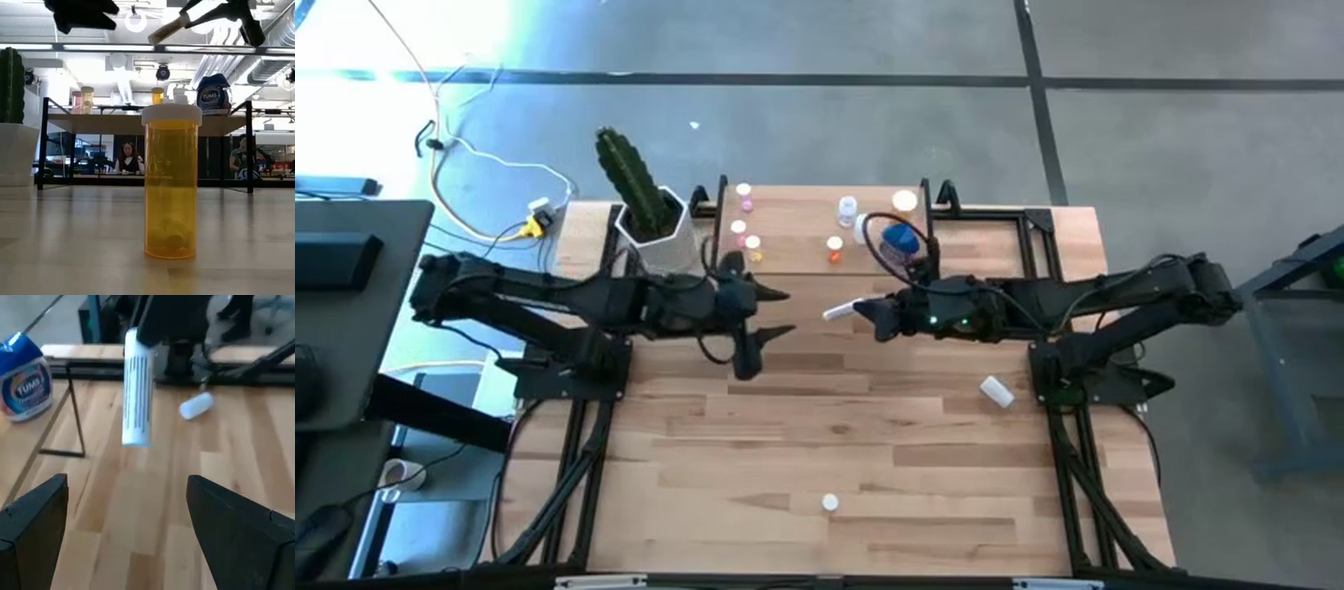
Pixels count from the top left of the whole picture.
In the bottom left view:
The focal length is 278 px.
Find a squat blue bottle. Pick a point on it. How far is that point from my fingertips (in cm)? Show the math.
Where the fingertips would meet: at (133, 488), depth ≈ 11.0 cm
Squat blue bottle: at (18, 379), depth ≈ 29.9 cm
Forward = object depth - fingertip depth = 29.9 - 11.0 = 18.9 cm
Right of the fingertips ≈ -10.7 cm
Down from the fingertips ≈ -8.5 cm
Straight-line distance = √(forward² + right² + down²) = √(18.9² + (-10.7)² + (-8.5)²) = 23.3 cm
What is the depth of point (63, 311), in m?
3.506
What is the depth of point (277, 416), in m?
0.519
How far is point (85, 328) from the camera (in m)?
2.097
